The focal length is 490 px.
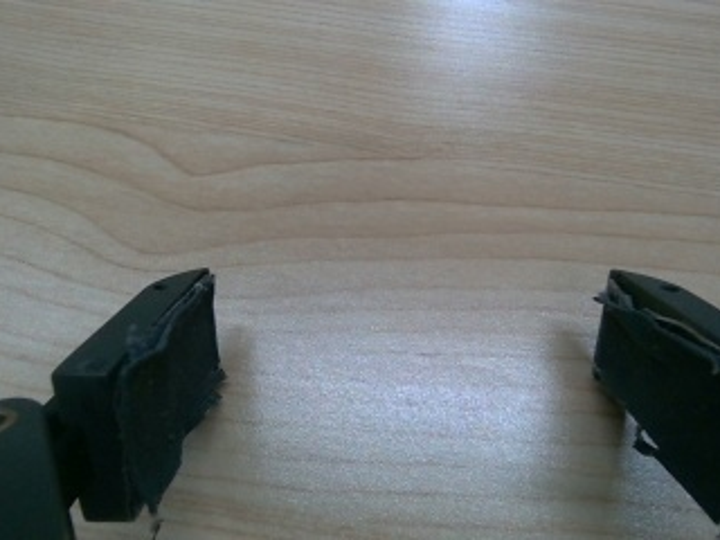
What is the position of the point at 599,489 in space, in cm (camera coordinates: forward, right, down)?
(9.9, 4.9, 4.5)

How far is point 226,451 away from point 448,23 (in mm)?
147

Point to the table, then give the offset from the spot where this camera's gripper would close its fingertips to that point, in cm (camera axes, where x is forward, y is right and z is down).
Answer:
(361,169), offset (2.3, -0.9, -3.4)

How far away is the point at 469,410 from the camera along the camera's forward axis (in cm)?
10.6

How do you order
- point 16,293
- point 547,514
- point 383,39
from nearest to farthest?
point 547,514
point 16,293
point 383,39

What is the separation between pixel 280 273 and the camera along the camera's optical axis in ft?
0.398

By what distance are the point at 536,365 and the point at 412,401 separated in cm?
3.0

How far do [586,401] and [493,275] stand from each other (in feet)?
0.115

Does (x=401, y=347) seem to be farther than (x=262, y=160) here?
No

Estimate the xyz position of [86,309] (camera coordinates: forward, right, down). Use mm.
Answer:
(116, -65, 9)

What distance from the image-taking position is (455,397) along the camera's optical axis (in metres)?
0.108

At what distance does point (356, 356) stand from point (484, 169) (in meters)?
0.064

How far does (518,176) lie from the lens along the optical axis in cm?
13.4

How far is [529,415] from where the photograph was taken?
106mm

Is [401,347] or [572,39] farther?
[572,39]

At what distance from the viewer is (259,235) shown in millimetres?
126

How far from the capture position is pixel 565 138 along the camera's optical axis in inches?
5.53

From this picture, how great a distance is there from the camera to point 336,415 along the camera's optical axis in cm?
10.6
